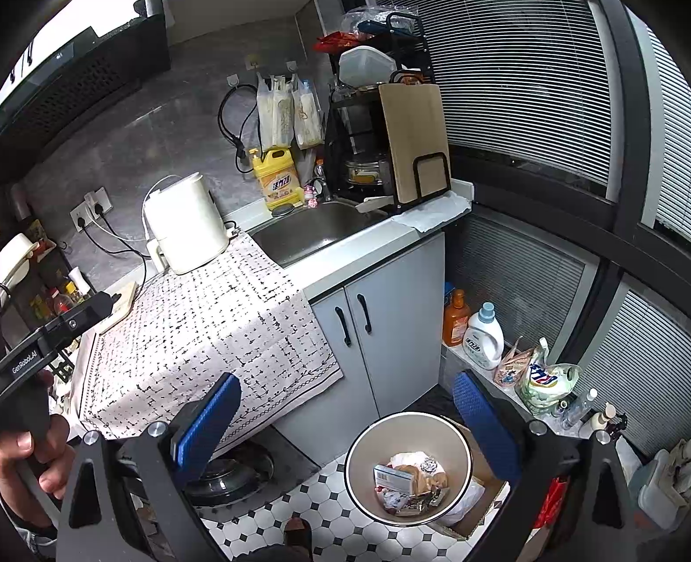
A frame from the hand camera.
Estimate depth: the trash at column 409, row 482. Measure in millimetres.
492 millimetres
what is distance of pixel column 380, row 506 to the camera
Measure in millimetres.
451 millimetres
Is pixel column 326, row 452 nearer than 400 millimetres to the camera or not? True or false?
false
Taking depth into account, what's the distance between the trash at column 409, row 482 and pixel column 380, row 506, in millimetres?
94 millimetres
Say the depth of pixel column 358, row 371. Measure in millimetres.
762 millimetres
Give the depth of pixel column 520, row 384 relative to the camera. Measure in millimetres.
694 millimetres
